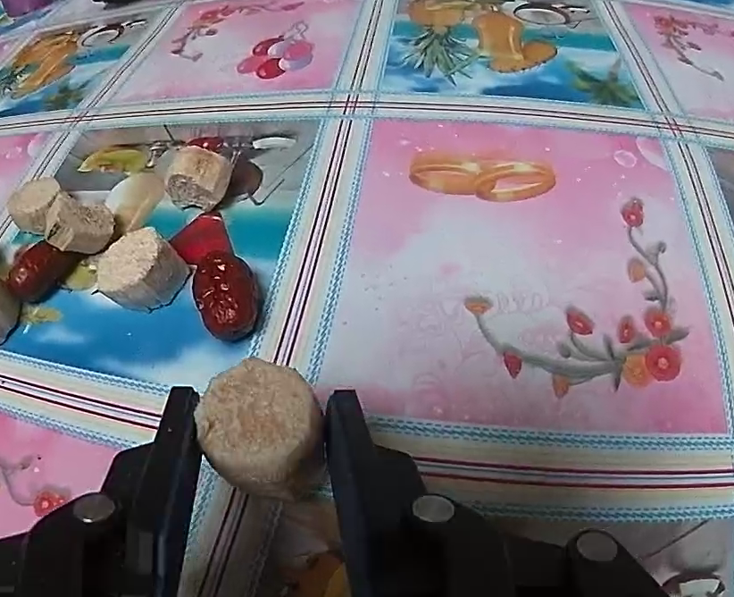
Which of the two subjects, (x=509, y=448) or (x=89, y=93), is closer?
(x=509, y=448)

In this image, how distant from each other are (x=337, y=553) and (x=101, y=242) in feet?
0.439

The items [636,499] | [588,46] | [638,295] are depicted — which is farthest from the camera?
[588,46]

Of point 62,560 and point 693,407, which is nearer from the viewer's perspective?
point 62,560

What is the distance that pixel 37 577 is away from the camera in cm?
5.6

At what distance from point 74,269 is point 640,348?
0.192m

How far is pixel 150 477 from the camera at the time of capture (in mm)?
83

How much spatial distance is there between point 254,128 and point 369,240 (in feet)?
0.270

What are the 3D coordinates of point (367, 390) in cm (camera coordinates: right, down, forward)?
(0.0, 2.5, 14.7)

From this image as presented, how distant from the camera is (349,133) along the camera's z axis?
0.212 metres

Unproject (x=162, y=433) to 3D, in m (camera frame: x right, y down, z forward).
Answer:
(-0.037, 0.026, 0.096)

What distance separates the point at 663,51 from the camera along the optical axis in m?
0.242

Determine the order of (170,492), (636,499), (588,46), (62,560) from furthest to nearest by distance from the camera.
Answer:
(588,46) → (636,499) → (170,492) → (62,560)

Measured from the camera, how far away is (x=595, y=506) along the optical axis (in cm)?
12.2

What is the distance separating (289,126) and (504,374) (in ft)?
0.445

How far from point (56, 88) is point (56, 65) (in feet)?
0.126

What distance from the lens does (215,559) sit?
0.120m

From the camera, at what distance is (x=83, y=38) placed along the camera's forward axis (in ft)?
1.041

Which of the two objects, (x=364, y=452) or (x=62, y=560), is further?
(x=364, y=452)

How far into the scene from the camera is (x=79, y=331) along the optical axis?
16.4 cm

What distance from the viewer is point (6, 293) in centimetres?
16.2

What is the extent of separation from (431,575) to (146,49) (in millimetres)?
320

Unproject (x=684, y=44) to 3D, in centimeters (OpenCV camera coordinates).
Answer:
(18.5, -13.3, 24.6)
